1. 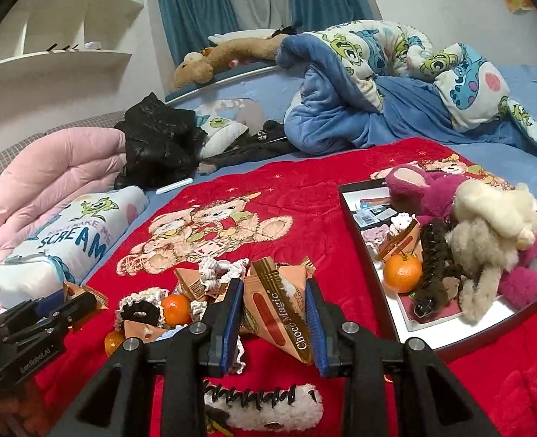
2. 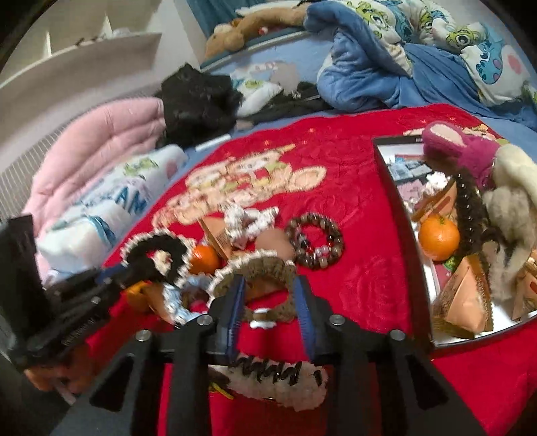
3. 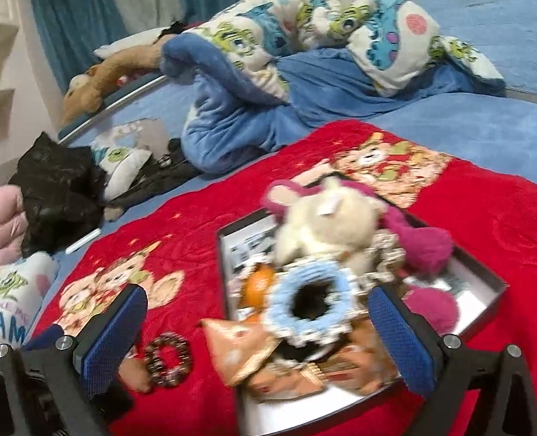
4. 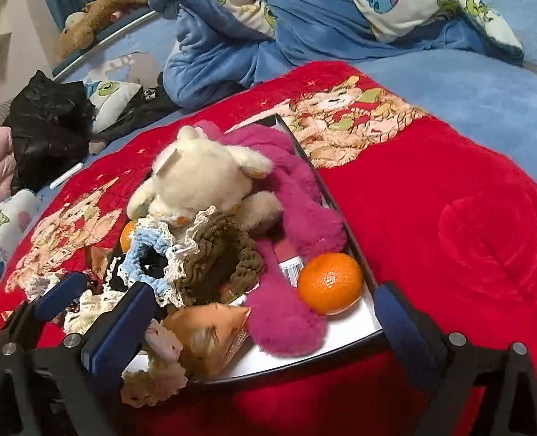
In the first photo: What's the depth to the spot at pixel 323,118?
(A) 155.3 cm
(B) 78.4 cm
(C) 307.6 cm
(B)
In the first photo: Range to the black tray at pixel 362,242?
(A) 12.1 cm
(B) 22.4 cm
(B)
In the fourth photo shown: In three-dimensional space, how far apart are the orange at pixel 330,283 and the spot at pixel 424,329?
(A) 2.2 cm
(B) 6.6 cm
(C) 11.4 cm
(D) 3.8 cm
(B)
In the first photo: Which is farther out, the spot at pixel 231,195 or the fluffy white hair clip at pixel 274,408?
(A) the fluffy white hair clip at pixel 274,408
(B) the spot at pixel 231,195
(B)
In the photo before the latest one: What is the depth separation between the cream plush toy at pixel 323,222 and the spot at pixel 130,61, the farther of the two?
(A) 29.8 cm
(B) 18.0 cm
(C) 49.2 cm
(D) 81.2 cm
(D)
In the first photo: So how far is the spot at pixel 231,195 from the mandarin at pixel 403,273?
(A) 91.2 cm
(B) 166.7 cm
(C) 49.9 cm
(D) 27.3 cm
(C)
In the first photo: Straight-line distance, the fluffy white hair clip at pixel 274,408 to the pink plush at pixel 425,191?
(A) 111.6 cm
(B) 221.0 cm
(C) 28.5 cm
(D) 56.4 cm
(C)
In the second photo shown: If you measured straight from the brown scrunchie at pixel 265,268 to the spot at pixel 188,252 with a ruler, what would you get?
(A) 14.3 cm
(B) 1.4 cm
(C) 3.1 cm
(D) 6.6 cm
(D)
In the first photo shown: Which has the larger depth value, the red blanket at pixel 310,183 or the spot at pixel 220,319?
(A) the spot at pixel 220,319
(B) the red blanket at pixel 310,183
(B)
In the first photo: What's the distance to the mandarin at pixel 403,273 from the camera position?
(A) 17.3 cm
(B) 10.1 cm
(A)
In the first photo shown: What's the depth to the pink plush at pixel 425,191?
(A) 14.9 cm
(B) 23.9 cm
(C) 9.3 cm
(B)
